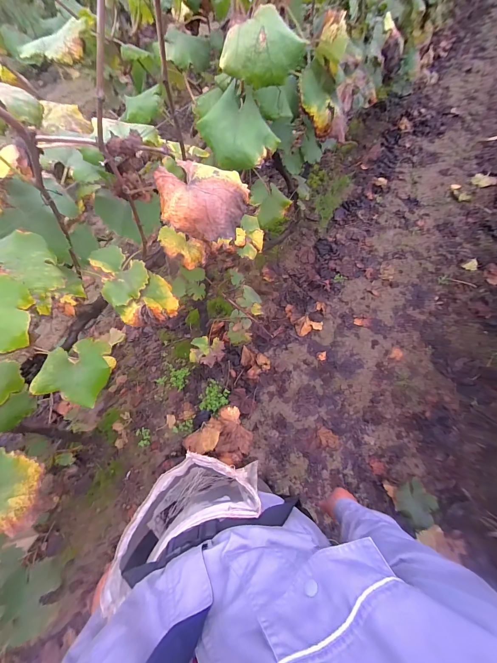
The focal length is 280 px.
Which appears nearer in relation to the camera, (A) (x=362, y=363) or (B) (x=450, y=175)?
(A) (x=362, y=363)

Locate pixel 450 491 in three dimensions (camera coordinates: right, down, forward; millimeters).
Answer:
(743, 590, 1018)

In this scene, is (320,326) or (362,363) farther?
(320,326)

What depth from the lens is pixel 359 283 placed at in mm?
1731

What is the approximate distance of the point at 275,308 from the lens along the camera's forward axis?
1749 mm

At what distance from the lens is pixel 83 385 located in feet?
1.95

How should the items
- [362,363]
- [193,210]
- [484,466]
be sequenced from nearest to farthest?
1. [193,210]
2. [484,466]
3. [362,363]

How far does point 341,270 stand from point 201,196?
148.5cm

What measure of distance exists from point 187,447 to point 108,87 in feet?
8.22

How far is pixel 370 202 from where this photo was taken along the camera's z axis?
6.326 ft

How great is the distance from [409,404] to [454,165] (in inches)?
60.90

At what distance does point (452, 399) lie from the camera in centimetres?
120.6

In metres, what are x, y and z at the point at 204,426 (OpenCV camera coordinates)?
(-0.222, 0.478, 1.398)

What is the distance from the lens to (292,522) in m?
0.46

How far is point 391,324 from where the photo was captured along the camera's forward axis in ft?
5.13

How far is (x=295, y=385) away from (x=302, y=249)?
940 mm

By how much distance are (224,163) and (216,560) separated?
0.81m

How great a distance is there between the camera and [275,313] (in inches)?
68.48

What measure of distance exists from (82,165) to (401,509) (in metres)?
1.50

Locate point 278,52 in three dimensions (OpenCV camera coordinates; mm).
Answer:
(61, -573, 568)

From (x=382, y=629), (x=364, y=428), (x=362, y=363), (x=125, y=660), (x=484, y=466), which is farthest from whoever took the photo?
(x=362, y=363)

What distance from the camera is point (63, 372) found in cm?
57.4

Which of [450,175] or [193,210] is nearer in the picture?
[193,210]
